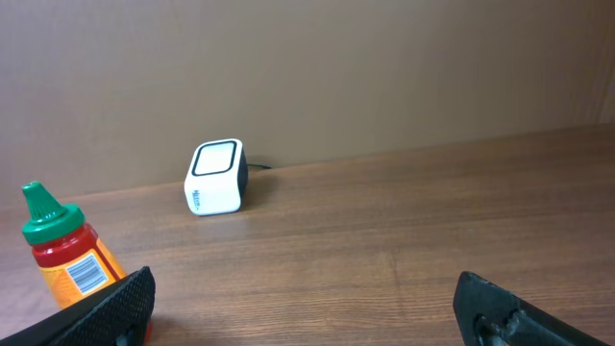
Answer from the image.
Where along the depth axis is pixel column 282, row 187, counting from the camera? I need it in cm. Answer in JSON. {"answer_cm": 56.1}
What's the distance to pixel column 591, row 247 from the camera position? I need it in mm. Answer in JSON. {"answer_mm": 327}
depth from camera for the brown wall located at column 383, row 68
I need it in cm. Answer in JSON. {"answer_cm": 55.5}
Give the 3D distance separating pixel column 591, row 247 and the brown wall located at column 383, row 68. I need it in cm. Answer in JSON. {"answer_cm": 38.5}
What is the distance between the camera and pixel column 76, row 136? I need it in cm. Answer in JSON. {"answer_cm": 63.1}
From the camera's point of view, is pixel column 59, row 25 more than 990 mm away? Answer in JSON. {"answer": false}
